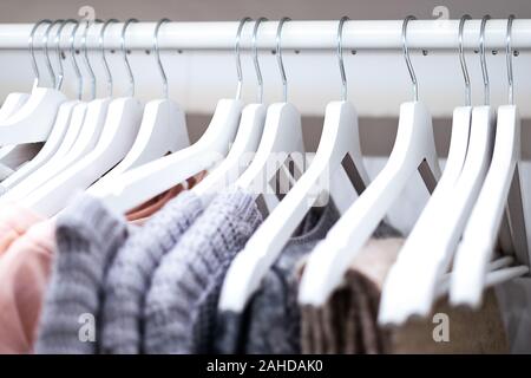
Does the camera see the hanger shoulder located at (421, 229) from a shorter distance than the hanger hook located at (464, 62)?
yes
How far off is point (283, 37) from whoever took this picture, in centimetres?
approx. 122.7cm
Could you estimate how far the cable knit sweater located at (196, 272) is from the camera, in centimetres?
approx. 94.3cm
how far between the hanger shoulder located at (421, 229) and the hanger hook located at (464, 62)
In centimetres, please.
approx. 27.7cm
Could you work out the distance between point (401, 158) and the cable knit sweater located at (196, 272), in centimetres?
approx. 26.1cm
